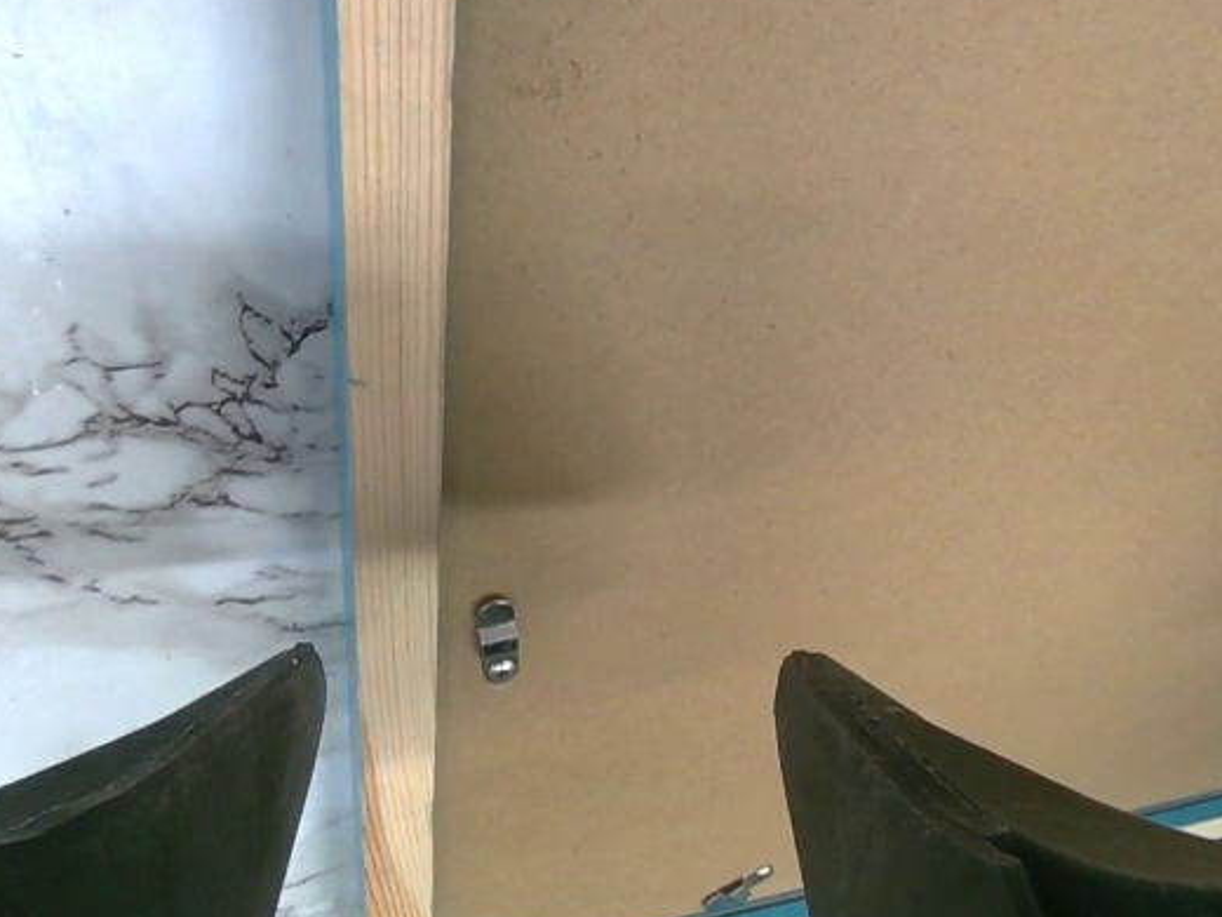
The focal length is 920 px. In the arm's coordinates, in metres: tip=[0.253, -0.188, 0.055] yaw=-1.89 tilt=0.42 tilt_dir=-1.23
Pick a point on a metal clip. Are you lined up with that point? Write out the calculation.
Metal clip: pixel (497, 619)
Going straight down, the gripper lands at: (489, 537)
Gap right in the image ≈ 0.000 m
Gap up in the image ≈ -0.020 m
Image right, in the arm's axes = (cos(yaw), sin(yaw)) = (cos(-1.89), sin(-1.89)) = (-0.314, -0.949)
Image up, in the arm's axes = (-sin(yaw), cos(yaw)) = (0.949, -0.314)
Move = gap right × image right + gap up × image up = 0.000 × (-0.314, -0.949) + (-0.020) × (0.949, -0.314) = (-0.019, 0.006) m
New position = tip + move = (0.253, -0.188) + (-0.019, 0.006) = (0.234, -0.182) m
Distance to move = √((-0.019)² + 0.006²) = 0.01992 m
Lined up (within 0.02 m)? 0.01992 < 0.02, so yes
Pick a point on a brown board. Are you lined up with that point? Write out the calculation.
Brown board: pixel (894, 318)
Going straight down, the gripper lands at: (489, 537)
Gap right in the image ≈ 0.085 m
Gap up in the image ≈ 0.034 m
Image right, in the arm's axes = (cos(yaw), sin(yaw)) = (cos(-1.89), sin(-1.89)) = (-0.314, -0.949)
Image up, in the arm's axes = (-sin(yaw), cos(yaw)) = (0.949, -0.314)
Move = gap right × image right + gap up × image up = 0.085 × (-0.314, -0.949) + 0.034 × (0.949, -0.314) = (0.006, -0.091) m
New position = tip + move = (0.253, -0.188) + (0.006, -0.091) = (0.259, -0.279) m
Distance to move = √(0.006² + (-0.091)²) = 0.091 m
Lined up (within 0.02 m)? 0.091 ≥ 0.02, so no
